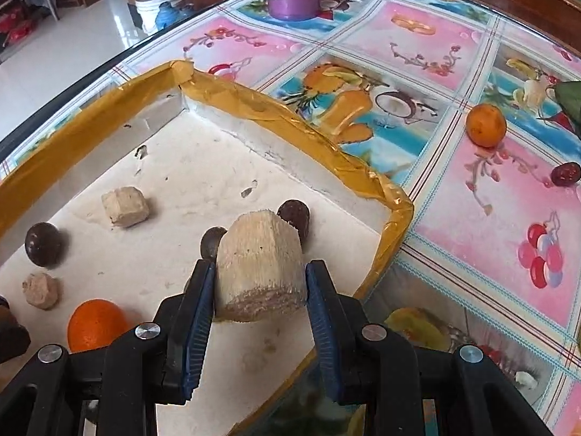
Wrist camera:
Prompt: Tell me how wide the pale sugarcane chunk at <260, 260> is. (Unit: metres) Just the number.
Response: 0.030

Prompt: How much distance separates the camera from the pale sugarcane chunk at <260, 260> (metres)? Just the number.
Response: 0.105

